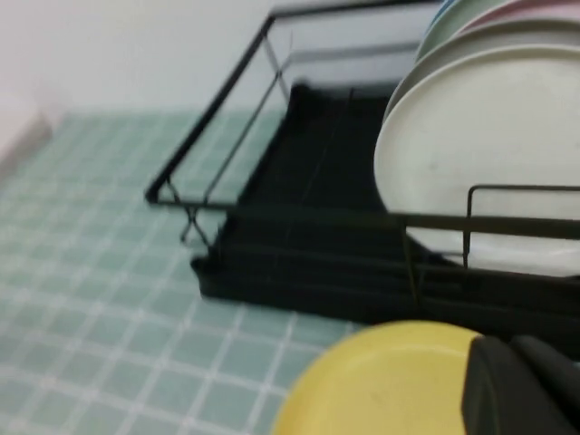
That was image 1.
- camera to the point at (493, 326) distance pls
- approx. 40.3 cm
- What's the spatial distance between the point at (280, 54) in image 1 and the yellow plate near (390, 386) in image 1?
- approx. 44.0 cm
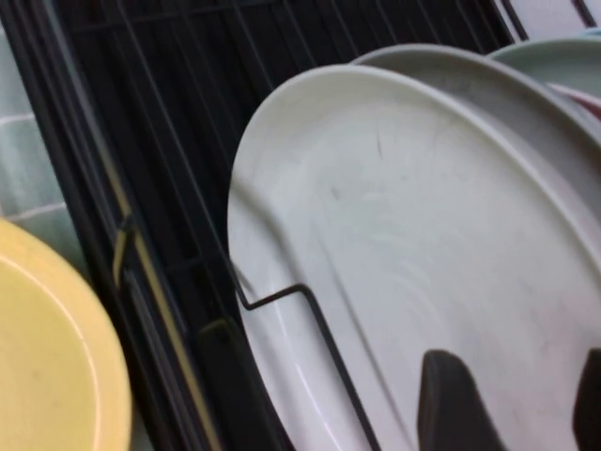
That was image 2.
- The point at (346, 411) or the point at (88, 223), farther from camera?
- the point at (88, 223)
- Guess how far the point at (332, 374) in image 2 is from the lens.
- approx. 24.6 cm
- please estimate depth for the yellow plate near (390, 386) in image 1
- approx. 39.3 cm
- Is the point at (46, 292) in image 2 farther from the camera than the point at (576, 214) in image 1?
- no
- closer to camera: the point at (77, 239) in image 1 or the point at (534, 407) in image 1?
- the point at (534, 407) in image 1
